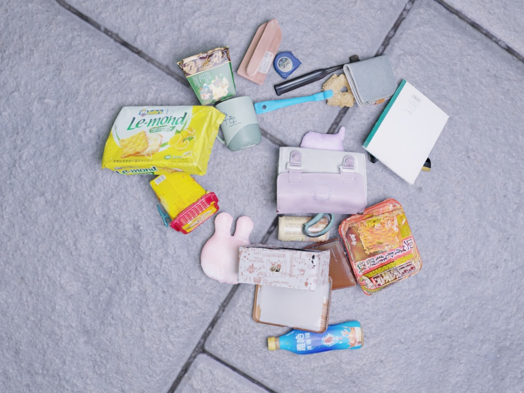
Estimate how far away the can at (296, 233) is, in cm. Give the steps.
Opposite edges: (277, 232), (329, 232)
True span ~ 11.9 cm
Span in the image = 329 - 277 = 52 px
Focal length ~ 500 px
Distance = focal length * true span / span in the image = 500 * 11.9 / 52 = 114.4 cm
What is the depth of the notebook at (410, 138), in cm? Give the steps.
Opposite edges: (428, 99), (386, 167)
True span ~ 18.5 cm
Span in the image = sqrt((428 - 386)**2 + (167 - 99)**2) = 80 px
Distance = focal length * true span / span in the image = 500 * 18.5 / 80 = 115.6 cm
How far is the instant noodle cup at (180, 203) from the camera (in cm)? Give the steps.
Opposite edges: (158, 207), (218, 207)
True span ~ 13.2 cm
Span in the image = 218 - 158 = 60 px
Distance = focal length * true span / span in the image = 500 * 13.2 / 60 = 110.0 cm
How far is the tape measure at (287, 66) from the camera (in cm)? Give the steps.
Opposite edges: (276, 71), (293, 55)
True span ~ 5.5 cm
Span in the image = sqrt((293 - 276)**2 + (71 - 55)**2) = 23 px
Distance = focal length * true span / span in the image = 500 * 5.5 / 23 = 119.6 cm
